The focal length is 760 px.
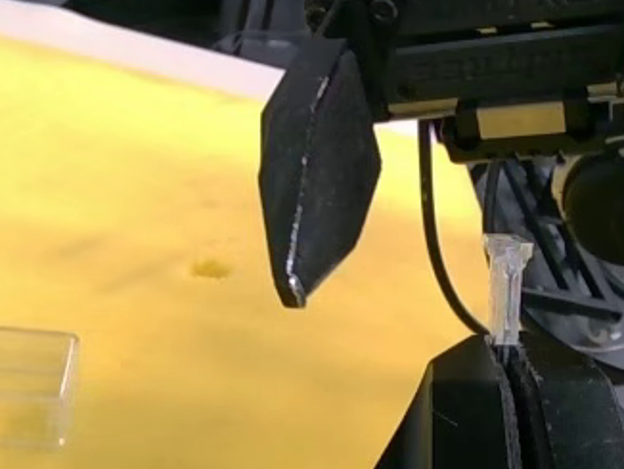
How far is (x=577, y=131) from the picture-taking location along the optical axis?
164 mm

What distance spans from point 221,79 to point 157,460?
1.368 feet

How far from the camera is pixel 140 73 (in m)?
0.59

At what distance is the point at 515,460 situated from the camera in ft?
0.21

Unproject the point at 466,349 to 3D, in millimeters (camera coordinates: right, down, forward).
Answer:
(18, 13, 86)

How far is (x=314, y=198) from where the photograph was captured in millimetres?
130

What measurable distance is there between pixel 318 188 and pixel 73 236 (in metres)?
0.28

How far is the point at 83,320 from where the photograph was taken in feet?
1.07

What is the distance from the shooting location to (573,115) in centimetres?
16.0

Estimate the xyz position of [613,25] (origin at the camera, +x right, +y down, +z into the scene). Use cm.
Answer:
(5.8, -4.0, 14.1)

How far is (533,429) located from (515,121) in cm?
10.8

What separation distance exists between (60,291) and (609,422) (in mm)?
305

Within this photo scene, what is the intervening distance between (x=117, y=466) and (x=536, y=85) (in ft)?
0.62

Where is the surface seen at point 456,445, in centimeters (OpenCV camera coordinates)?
(1.3, 1.9, 6.7)

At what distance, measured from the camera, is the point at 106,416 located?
0.915 ft

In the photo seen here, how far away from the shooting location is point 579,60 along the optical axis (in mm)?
148

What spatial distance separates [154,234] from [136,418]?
0.447 feet

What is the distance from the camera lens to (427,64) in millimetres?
162
